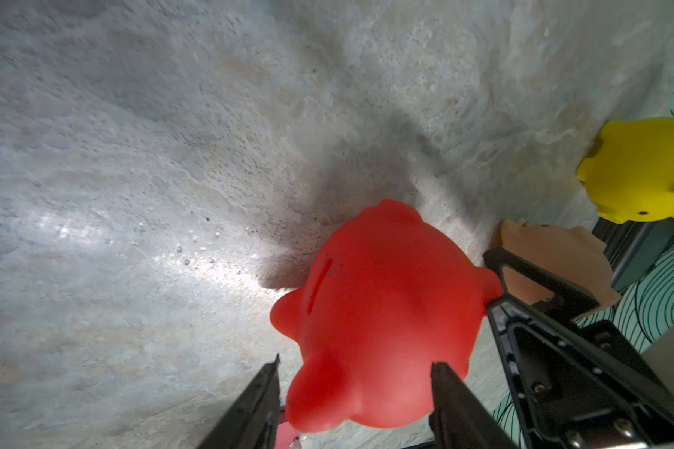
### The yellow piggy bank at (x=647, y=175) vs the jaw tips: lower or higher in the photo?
Higher

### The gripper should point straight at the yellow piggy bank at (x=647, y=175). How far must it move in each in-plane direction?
32.1 centimetres right / 1.4 centimetres up

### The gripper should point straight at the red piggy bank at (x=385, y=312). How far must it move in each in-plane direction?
1.5 centimetres right / 0.2 centimetres up

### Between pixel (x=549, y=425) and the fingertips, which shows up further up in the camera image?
The fingertips

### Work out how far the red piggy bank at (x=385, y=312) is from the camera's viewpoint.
About 11.8 centimetres

